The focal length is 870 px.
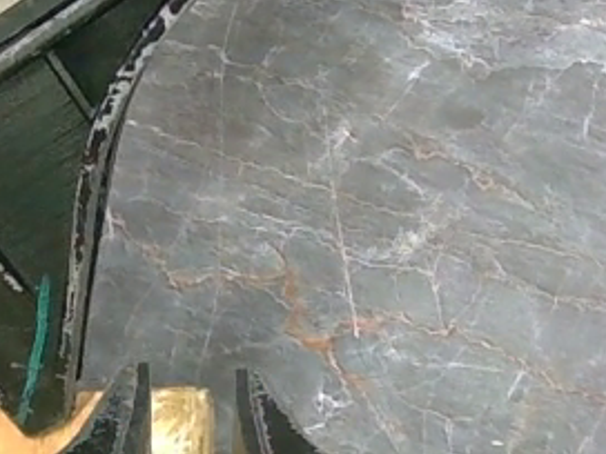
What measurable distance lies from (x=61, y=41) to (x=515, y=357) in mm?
171

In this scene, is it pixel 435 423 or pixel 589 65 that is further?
pixel 589 65

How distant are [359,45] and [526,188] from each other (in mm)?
86

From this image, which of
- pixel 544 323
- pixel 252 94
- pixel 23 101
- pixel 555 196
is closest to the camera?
pixel 23 101

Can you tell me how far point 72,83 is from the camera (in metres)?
0.171

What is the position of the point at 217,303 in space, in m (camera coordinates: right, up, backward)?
(-0.028, -0.025, -0.281)

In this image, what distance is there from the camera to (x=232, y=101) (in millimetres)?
326

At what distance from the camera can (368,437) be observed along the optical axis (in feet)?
0.845

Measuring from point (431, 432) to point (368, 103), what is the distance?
0.126 m

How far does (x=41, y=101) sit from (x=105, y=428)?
8.0cm

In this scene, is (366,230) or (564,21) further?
(564,21)

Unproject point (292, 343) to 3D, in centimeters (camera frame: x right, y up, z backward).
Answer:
(-0.4, -3.7, -27.4)

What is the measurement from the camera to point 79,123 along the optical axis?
0.174 m

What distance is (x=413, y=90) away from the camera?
1.081 ft

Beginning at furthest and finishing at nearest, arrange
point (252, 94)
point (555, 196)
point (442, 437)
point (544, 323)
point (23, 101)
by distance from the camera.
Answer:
1. point (252, 94)
2. point (555, 196)
3. point (544, 323)
4. point (442, 437)
5. point (23, 101)

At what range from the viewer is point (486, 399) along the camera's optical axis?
26.5cm

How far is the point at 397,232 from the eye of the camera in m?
0.296

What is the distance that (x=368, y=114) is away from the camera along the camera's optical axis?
32.3cm

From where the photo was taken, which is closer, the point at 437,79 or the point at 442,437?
the point at 442,437

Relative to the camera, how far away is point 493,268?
0.289 meters

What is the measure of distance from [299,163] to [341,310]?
0.059 metres

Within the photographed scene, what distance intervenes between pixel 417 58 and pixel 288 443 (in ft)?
0.805

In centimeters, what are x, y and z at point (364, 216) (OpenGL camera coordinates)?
(2.0, 0.3, -29.9)
